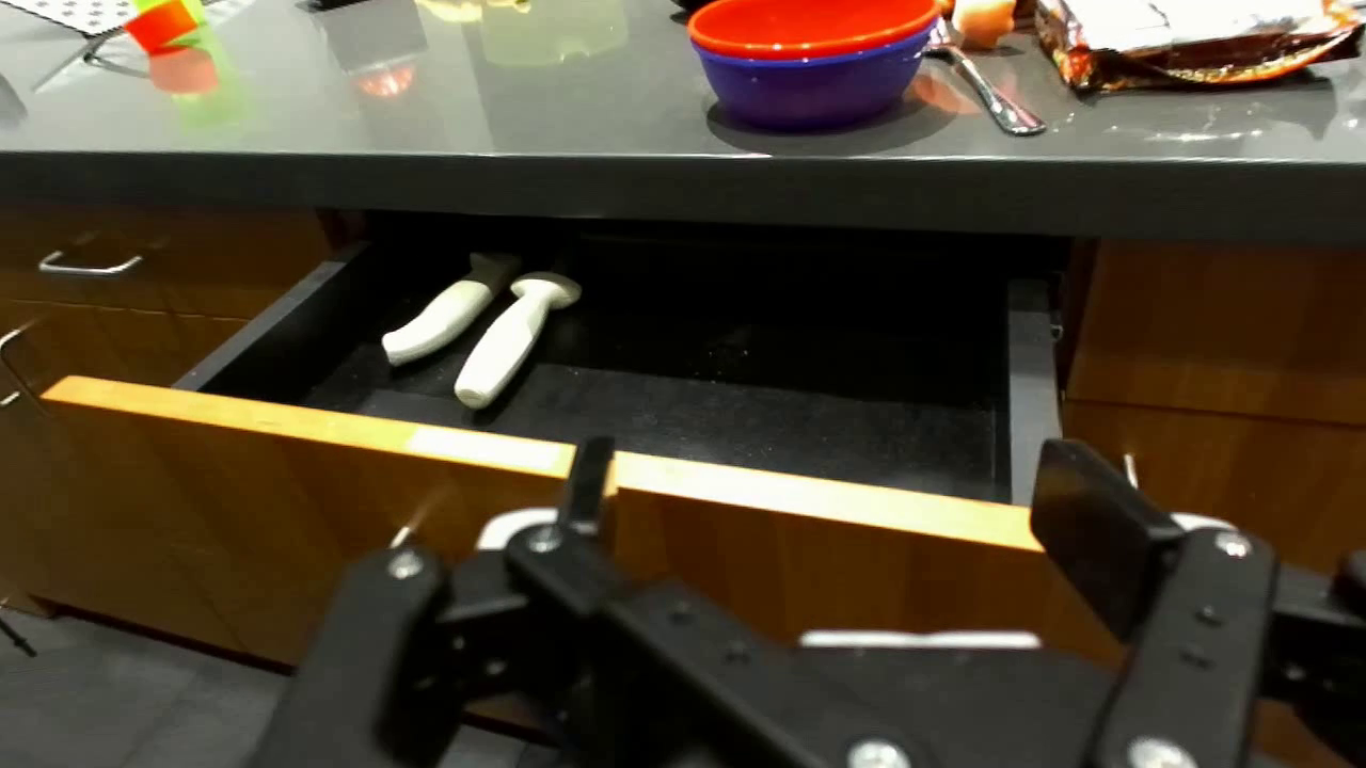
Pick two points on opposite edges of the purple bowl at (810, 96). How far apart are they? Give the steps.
Actual size: about 10.9 cm
Edge pixels: (715, 90), (914, 73)
Size in pixels = sqrt((914 - 715)^2 + (90 - 73)^2) = 200 px
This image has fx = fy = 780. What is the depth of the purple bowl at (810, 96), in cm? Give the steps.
Distance from the camera = focal length * actual size / size in pixels = 780 * 10.9 / 200 = 42.5 cm
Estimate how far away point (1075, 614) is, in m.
0.27
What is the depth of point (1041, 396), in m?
0.35
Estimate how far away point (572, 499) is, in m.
0.13
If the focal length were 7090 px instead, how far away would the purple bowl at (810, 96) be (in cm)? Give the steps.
Distance from the camera = focal length * actual size / size in pixels = 7090 * 10.9 / 200 = 386.4 cm
